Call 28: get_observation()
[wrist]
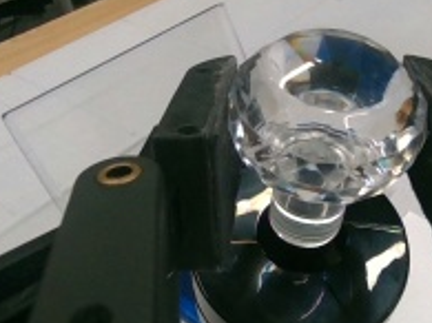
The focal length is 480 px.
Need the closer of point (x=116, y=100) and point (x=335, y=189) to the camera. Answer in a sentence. Of point (x=116, y=100) and point (x=335, y=189), nearest the camera position is point (x=335, y=189).
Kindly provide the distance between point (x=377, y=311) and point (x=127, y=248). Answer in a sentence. Taking depth into account, point (x=377, y=311) and point (x=127, y=248) are 0.067 meters apart.
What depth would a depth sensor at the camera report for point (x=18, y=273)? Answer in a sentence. The camera's distance to point (x=18, y=273) comes out to 0.077 meters.
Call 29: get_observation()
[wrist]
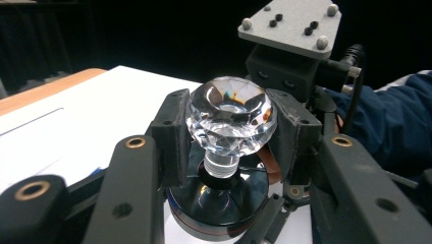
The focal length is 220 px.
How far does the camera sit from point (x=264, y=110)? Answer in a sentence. The depth of point (x=264, y=110) is 0.091 meters.
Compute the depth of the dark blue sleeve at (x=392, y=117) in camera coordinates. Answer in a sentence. The z-distance from the camera to the dark blue sleeve at (x=392, y=117) is 0.266 meters.
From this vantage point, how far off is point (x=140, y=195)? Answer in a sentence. From the viewpoint of this photo, point (x=140, y=195) is 0.055 meters away.
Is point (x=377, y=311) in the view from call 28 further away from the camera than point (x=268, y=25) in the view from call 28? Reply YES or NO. NO
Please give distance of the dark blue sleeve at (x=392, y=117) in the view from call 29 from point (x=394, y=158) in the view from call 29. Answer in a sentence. A straight line from the dark blue sleeve at (x=392, y=117) in the view from call 29 to point (x=394, y=158) in the view from call 29 would be 0.054 meters long.
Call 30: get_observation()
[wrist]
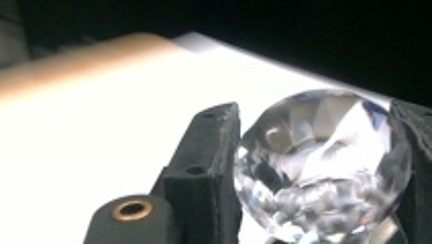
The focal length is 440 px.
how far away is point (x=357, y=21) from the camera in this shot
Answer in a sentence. Along the camera's viewing axis, point (x=357, y=21) is 1.033 meters out.
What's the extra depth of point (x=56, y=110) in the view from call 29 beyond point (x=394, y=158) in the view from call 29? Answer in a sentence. The front-to-back separation from point (x=394, y=158) in the view from call 29 back to point (x=56, y=110) in the view from call 29 is 0.116 meters.
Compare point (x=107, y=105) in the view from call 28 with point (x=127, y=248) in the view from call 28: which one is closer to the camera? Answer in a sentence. Looking at point (x=107, y=105) in the view from call 28 and point (x=127, y=248) in the view from call 28, the camera sits closer to point (x=127, y=248) in the view from call 28.
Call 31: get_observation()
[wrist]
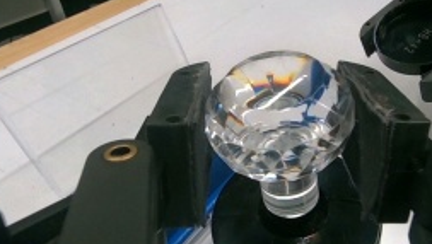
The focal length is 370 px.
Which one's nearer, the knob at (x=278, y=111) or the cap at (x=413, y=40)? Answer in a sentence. Of the knob at (x=278, y=111) and the cap at (x=413, y=40), the lower depth value goes to the knob.
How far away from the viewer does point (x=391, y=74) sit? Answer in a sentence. The estimated depth of point (x=391, y=74) from the camera is 0.351 meters.
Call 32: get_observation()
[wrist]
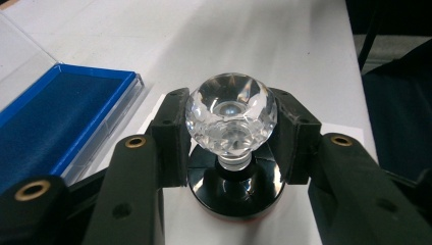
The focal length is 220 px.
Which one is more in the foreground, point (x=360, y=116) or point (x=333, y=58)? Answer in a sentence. Between point (x=360, y=116) and point (x=333, y=58), the one more in the foreground is point (x=360, y=116).
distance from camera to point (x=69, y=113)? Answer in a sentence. Relative to the camera, point (x=69, y=113) sits at a depth of 0.158 meters.
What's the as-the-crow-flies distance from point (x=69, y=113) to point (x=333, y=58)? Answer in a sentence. The direct distance between point (x=69, y=113) and point (x=333, y=58) works out to 0.213 meters.
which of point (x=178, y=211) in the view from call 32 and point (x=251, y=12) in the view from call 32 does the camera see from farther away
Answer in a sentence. As for point (x=178, y=211) in the view from call 32 and point (x=251, y=12) in the view from call 32, the farther away is point (x=251, y=12) in the view from call 32.
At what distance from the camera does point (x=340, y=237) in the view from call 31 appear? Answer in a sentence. The camera's distance to point (x=340, y=237) in the view from call 31 comes out to 0.102 meters.
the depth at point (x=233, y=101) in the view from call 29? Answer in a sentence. The camera sees point (x=233, y=101) in the view from call 29 at a depth of 0.093 meters.
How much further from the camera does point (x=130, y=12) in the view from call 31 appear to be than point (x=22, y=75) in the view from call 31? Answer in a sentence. The additional distance from the camera to point (x=130, y=12) in the view from call 31, beyond point (x=22, y=75) in the view from call 31, is 0.285 meters.
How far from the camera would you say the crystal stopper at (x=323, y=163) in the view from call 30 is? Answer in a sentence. Relative to the camera, the crystal stopper at (x=323, y=163) in the view from call 30 sits at a depth of 0.086 meters.
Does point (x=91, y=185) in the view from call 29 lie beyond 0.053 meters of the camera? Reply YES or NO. YES
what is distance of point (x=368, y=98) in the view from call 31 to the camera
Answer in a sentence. The depth of point (x=368, y=98) in the view from call 31 is 0.090 meters.
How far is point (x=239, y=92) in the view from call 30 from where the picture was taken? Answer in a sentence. From the lens, point (x=239, y=92) in the view from call 30 is about 0.547 meters away.
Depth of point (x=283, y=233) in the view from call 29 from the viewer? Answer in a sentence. Along the camera's viewing axis, point (x=283, y=233) in the view from call 29 is 0.234 meters out.
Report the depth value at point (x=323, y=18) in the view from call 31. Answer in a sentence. The estimated depth of point (x=323, y=18) in the view from call 31 from the camera is 0.460 meters.
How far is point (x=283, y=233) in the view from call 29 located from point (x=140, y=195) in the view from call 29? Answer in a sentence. Point (x=283, y=233) in the view from call 29 and point (x=140, y=195) in the view from call 29 sit about 0.225 meters from each other.
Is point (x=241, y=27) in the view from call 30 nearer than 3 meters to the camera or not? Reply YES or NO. YES
